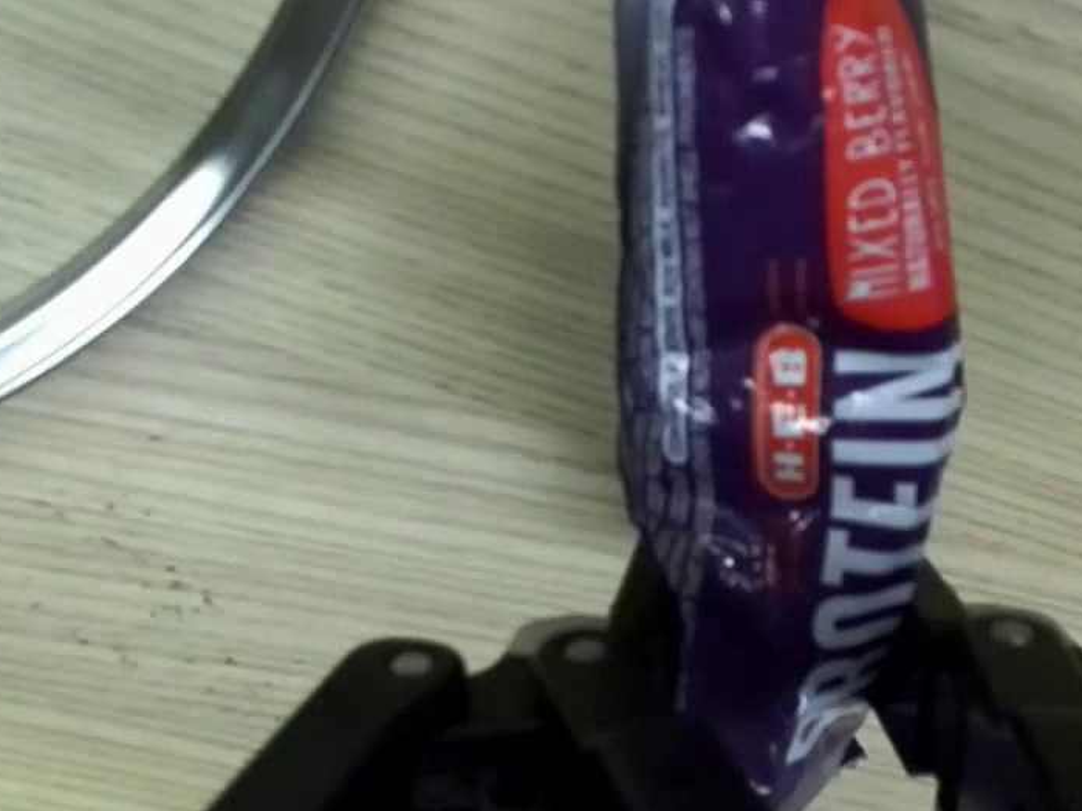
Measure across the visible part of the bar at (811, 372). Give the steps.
Real span: about 3.7 cm
Endpoints: (619, 374), (963, 372)
Span in the image = sqrt((963 - 619)^2 + (374 - 372)^2) = 344 px
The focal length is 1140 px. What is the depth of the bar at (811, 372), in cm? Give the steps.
Depth = focal length * real span / span in the image = 1140 * 3.7 / 344 = 12.3 cm
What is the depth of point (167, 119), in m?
0.18
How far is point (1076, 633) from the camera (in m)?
0.23
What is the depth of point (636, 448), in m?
0.13
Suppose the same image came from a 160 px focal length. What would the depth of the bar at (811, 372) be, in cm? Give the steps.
Depth = focal length * real span / span in the image = 160 * 3.7 / 344 = 1.7 cm
